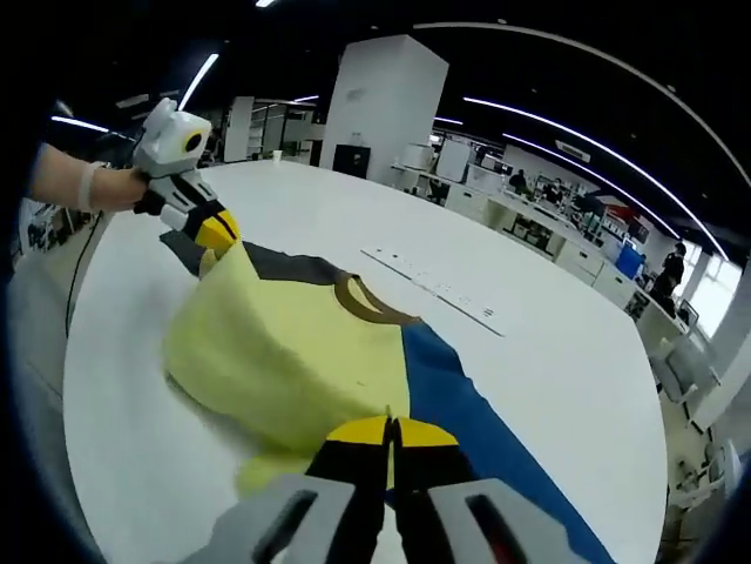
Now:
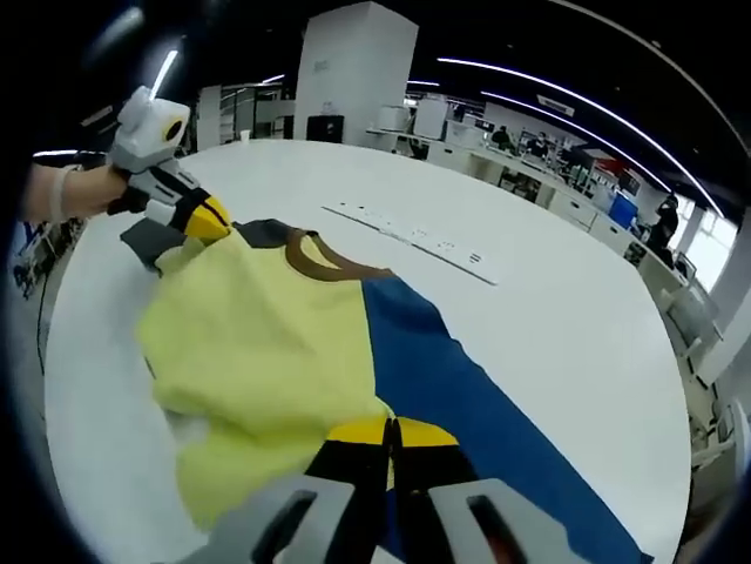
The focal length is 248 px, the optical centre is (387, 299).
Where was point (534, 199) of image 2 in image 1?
[545, 245]
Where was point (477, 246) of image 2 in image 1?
[490, 301]
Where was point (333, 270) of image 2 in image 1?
[376, 313]
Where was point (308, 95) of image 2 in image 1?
[338, 123]
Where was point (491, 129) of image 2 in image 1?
[509, 172]
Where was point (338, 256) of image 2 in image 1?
[379, 301]
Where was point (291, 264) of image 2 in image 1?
[341, 303]
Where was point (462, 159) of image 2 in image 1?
[480, 204]
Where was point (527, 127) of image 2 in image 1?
[544, 172]
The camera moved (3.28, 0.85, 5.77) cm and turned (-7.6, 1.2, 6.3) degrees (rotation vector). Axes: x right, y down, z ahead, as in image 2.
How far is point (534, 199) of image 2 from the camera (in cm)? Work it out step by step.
Same point in image 1: (545, 245)
Lens distortion: too large to triangulate
Depth ≈ 357.3 cm
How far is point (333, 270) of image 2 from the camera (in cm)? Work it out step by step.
Same point in image 1: (376, 313)
Lens distortion: small
Corrected for the turn = (376, 313) rotated by (7.6, -1.2, -6.3) degrees = (371, 282)
Disparity in x = 371 - 333 = 38 px
Pixels from centre = 371 - 387 = -16 px
Depth = (focal length · move right - pixels from centre · move ahead) / disparity = (248 · 3.28 - (-16) · 5.77) / 38 = (813.44 - (-92.32)) / 38 = 905.76 / 38 = 23.8 cm
